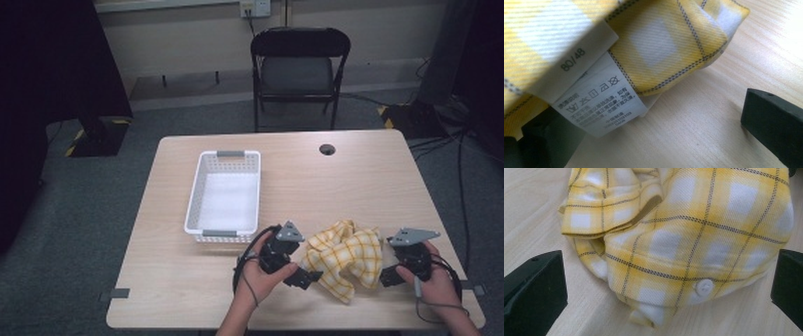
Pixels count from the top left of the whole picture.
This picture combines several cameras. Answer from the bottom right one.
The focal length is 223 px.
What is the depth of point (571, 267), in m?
0.156
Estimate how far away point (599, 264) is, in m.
0.149
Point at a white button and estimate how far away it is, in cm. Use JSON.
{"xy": [706, 287], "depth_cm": 11.9}
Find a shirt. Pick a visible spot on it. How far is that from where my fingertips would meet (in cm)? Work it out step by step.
Where the fingertips would meet: pixel (666, 256), depth ≈ 11.2 cm
Shirt: pixel (696, 208), depth ≈ 10.2 cm
Ahead = object depth − fingertip depth = 10.2 − 11.2 = -1.0 cm
Right of the fingertips ≈ 1.3 cm
Down from the fingertips ≈ -2.3 cm
Total distance = √(ahead² + right² + down²) = √((-1.0)² + 1.3² + (-2.3)²) = 2.8 cm
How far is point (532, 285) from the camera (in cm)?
6.8
